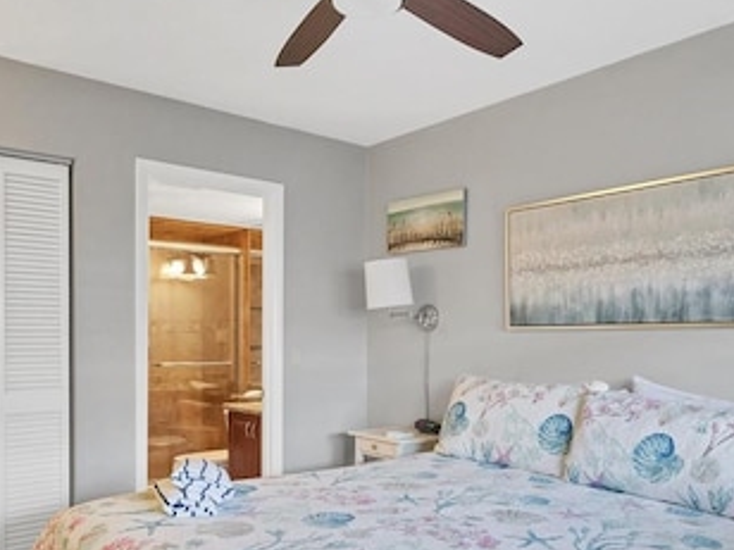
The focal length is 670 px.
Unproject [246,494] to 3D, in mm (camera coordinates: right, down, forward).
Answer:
(-412, 758, 2215)

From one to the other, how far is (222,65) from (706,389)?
2.50 m

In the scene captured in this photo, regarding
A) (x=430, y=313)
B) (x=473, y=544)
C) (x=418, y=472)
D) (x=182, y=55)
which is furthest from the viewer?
(x=430, y=313)

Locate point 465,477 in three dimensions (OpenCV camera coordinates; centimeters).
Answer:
(38, 79, 248)

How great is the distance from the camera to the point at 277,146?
3.99m

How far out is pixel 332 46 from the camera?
2943 mm

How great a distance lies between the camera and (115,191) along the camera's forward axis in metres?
3.36

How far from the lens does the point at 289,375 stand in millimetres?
3907

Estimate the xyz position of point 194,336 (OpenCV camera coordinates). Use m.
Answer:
(-1.67, 0.63, 6.45)

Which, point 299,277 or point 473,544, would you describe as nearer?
point 473,544

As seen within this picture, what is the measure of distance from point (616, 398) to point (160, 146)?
250cm

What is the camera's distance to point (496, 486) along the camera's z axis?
7.61 ft

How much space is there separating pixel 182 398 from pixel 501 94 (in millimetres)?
4256

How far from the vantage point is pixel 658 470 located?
84.8 inches

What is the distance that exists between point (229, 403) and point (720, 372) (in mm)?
4516

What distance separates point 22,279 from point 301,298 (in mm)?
1503

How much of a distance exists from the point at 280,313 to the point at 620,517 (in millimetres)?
2413

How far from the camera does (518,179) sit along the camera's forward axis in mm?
3471

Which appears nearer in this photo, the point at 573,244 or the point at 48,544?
the point at 48,544

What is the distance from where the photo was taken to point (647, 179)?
9.59 ft

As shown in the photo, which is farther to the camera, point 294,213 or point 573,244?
point 294,213

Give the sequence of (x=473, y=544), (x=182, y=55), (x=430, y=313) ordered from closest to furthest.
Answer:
(x=473, y=544) < (x=182, y=55) < (x=430, y=313)

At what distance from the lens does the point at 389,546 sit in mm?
1666
